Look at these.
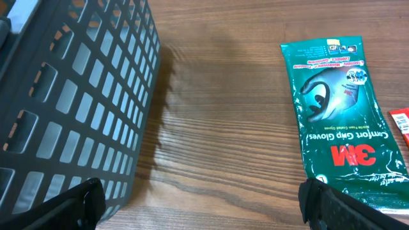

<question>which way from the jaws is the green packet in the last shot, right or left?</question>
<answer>right</answer>
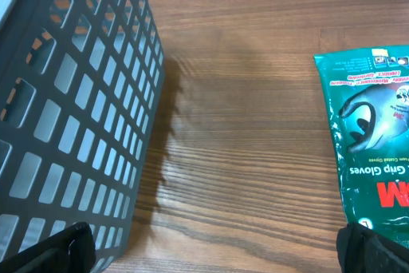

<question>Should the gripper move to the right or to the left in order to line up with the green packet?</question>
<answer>right</answer>
